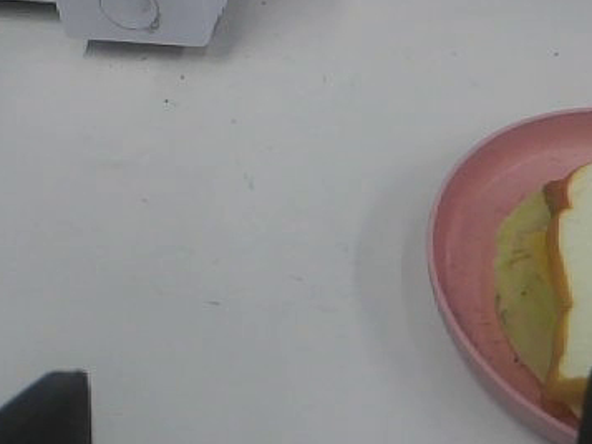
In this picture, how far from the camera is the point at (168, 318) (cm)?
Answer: Close to 41.6 centimeters.
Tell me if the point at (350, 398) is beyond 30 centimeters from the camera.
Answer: yep
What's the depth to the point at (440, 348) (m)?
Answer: About 0.399 meters from the camera.
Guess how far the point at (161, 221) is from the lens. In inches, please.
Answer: I'd estimate 18.0 inches.
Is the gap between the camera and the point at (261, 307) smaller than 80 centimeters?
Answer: yep
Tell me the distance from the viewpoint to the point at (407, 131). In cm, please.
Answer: It's about 49.5 centimeters away.
